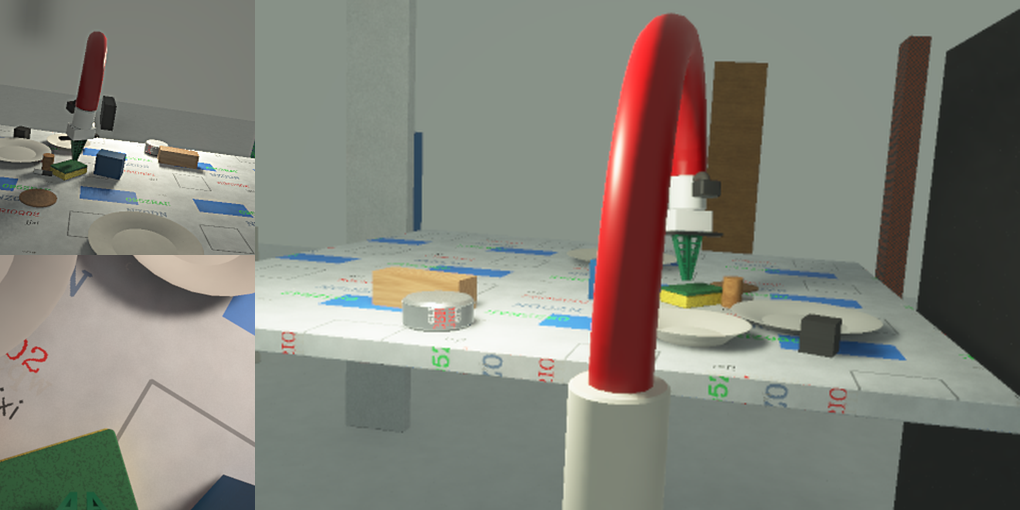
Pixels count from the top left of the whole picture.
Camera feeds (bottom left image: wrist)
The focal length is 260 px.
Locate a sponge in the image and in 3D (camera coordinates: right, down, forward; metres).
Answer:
(33,492), at (-0.048, 0.056, 0.127)

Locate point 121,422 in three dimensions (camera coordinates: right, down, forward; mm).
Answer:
(-4, 26, 166)

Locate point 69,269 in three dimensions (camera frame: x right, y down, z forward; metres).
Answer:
(-0.036, -0.072, 0.159)

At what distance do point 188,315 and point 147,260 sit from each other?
0.155 feet

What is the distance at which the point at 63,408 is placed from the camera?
16.0cm

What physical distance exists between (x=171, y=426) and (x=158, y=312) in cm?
7.8

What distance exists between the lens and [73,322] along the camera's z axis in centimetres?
17.1

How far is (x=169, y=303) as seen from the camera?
18.6 centimetres

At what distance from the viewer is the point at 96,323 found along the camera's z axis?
0.569 ft

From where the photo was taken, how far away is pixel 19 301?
0.154 m

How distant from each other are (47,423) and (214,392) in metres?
0.111

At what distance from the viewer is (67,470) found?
0.132 meters

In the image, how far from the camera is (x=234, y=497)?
147 millimetres

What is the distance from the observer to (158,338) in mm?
180
